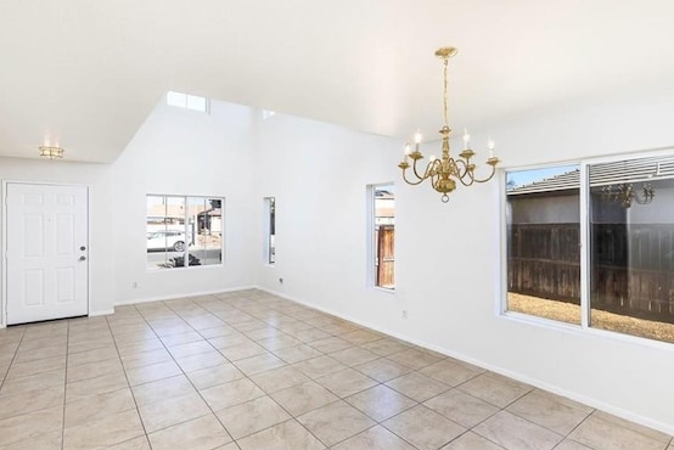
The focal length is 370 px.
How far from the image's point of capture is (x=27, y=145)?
15.2ft

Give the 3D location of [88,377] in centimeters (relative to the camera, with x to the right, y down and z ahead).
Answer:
(-237, 146, 368)

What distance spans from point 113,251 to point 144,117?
3.90 metres

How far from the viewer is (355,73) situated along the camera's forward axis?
237 cm

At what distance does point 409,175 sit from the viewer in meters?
4.61

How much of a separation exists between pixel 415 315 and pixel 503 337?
3.70 ft

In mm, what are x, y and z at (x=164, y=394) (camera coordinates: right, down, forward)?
(-1480, 1464, 3311)

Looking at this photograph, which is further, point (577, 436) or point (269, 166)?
point (269, 166)

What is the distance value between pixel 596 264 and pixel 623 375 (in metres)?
0.88

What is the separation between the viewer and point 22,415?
118 inches

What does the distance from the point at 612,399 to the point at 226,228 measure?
22.0 feet

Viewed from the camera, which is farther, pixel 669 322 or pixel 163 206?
pixel 163 206

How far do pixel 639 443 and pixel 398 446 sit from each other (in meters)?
1.65

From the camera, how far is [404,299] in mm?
4684

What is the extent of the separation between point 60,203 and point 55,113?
3039 mm

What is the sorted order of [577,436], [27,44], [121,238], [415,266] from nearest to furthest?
[27,44], [577,436], [415,266], [121,238]

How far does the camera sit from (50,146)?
4.66 metres

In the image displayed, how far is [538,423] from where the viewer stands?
2.75 metres

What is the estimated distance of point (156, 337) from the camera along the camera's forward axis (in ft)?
16.0

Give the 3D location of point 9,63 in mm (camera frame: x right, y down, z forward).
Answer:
(-1945, -960, 2282)

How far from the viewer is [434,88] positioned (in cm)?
260

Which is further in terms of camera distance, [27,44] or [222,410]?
[222,410]

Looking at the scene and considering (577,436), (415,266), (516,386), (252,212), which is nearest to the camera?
(577,436)
